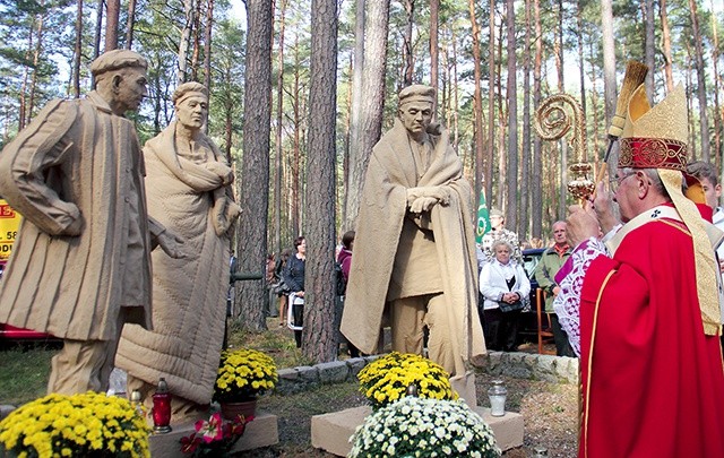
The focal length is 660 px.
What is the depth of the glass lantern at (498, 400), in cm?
494.5
